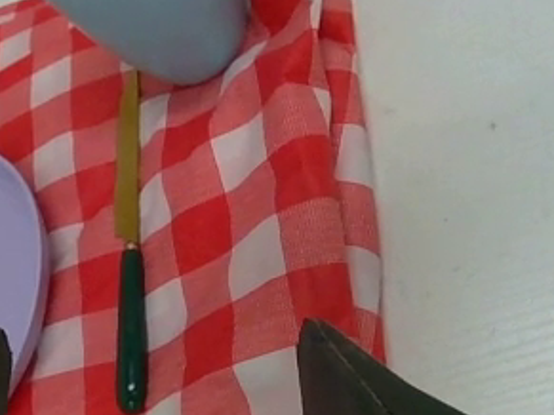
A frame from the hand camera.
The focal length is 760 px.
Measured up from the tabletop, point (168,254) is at two centimetres.
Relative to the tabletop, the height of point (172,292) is two centimetres.
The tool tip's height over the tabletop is eighteen centimetres.
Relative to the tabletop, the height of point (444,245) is zero centimetres.
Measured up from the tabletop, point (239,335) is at four centimetres.
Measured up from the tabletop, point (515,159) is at zero centimetres.
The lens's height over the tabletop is thirty centimetres.
